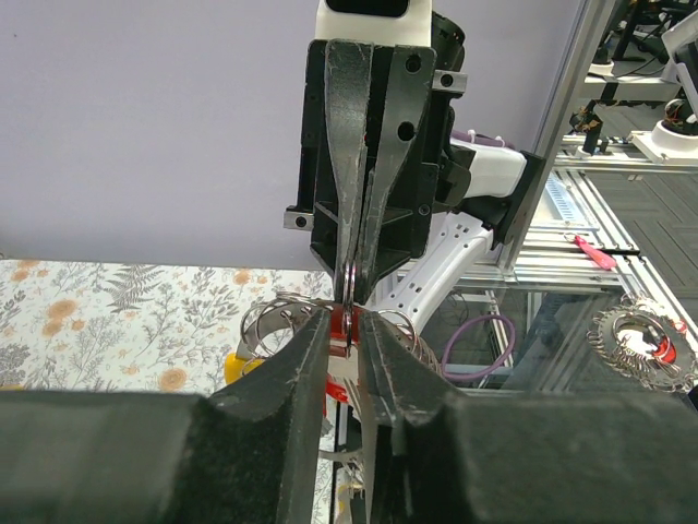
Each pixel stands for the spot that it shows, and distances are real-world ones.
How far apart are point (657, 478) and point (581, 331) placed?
908 mm

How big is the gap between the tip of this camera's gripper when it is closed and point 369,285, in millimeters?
17

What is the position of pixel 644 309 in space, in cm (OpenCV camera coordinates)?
(50.0, 7.1, 71.8)

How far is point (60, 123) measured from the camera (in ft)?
2.212

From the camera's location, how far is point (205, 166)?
71.7cm

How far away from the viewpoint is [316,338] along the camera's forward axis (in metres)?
0.112

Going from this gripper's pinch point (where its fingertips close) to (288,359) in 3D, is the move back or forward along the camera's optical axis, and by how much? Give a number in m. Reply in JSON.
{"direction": "back", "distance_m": 0.052}

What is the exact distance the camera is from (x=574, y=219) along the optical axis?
3.065 feet

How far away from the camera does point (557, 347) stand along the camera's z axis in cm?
87.6

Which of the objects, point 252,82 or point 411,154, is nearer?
point 411,154

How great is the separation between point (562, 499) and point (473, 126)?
0.687m

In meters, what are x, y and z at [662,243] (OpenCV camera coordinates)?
(1.623, -0.124, 2.189)

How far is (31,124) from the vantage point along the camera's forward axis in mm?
676

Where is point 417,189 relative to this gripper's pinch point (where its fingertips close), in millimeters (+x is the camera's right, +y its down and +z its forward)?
(37, -58, 63)

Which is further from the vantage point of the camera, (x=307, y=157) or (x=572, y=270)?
(x=572, y=270)

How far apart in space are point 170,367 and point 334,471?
28.9 centimetres

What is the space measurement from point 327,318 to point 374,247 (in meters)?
0.037

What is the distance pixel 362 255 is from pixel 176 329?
0.611 m

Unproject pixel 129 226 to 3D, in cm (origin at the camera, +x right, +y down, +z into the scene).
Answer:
(-42.5, -7.9, 80.5)

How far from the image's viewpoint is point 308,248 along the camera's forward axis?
0.823 meters

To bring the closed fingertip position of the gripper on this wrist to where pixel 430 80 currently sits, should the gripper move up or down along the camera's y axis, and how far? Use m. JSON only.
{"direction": "up", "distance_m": 0.101}

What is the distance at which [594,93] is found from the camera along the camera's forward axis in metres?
0.690

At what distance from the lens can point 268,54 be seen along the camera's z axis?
0.595 meters

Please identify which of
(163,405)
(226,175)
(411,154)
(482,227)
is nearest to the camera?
(163,405)

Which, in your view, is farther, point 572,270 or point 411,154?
point 572,270

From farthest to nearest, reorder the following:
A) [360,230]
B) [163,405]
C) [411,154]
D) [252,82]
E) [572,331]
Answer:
[572,331] > [252,82] > [411,154] > [360,230] > [163,405]

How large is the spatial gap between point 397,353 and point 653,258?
2.505m
